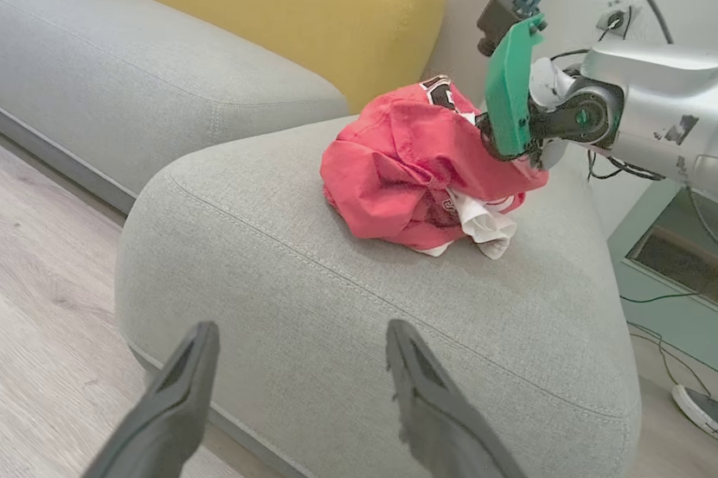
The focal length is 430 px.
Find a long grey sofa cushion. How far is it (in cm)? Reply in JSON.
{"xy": [244, 258], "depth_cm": 40.3}
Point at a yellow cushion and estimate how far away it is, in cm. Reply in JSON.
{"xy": [355, 30], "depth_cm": 107.5}
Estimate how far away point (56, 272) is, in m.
0.748
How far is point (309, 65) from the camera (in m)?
1.158
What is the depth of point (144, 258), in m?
0.460
